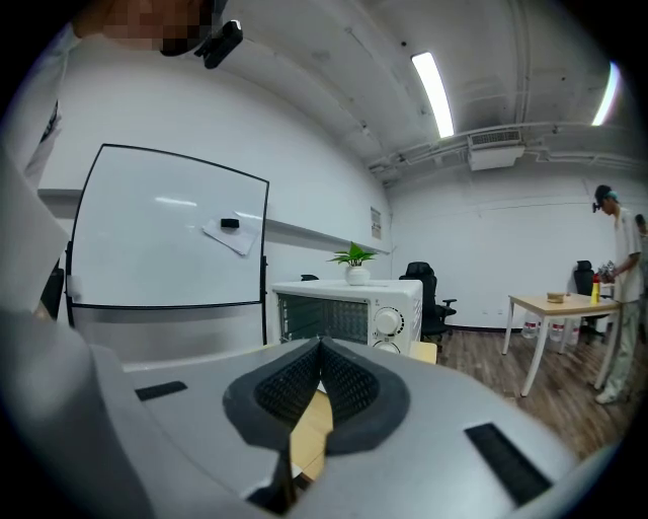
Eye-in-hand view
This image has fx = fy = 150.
[request] how far past point [258, 318] is point [398, 255], depth-wise
Give it in m.
[reply] ~1.64 m
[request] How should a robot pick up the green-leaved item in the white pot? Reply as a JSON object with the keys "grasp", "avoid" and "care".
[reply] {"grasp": "the sides of the white pot", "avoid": "pulling or squeezing the leaves", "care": "keep it upright and lift it slowly"}
[request] How far off is the plant at [354, 258] from whoever took this picture? Give it in m.
[reply] ~0.34 m
[request] How far away from the viewer does point [308, 203] sit? Give it in m.
[reply] ~1.47 m
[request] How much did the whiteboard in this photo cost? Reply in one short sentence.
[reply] I can't tell the whiteboard's price from the photo.
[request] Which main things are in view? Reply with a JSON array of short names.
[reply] ["whiteboard", "sheet of paper", "black eraser-like block", "potted plant", "white microwave-like oven", "office chair", "table", "yellow bottle", "person in a cap", "ceiling lights", "gripper jaws"]
[request] I'd like the distance from the camera to point [407, 207]. Give it in m.
[reply] ~2.73 m
